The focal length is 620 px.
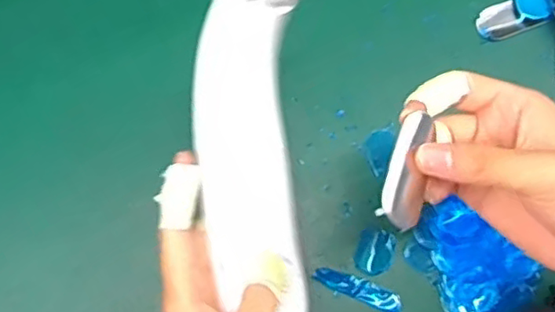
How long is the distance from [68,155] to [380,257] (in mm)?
221

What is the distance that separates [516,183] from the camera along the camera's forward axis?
290 millimetres

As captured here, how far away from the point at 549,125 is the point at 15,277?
33.2 centimetres

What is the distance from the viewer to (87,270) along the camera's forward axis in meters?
0.412

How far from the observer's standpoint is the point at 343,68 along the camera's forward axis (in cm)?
44.7

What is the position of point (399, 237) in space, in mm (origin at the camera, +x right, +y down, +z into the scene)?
(80, 53, 420)

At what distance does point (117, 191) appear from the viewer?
425 mm

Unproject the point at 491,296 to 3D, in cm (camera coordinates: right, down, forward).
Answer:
(13.4, 8.8, 40.5)

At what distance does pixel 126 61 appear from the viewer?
1.428ft

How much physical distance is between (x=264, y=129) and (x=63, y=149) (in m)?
0.158

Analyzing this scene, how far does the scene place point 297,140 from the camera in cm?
42.7

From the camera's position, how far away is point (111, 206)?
16.67 inches

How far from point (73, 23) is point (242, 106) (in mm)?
175

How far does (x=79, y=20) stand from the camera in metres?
0.439

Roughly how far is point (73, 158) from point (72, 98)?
1.67 inches

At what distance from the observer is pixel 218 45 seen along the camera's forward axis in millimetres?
328

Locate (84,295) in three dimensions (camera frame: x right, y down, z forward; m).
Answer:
(-0.127, 0.091, 0.408)

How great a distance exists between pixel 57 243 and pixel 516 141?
0.946ft
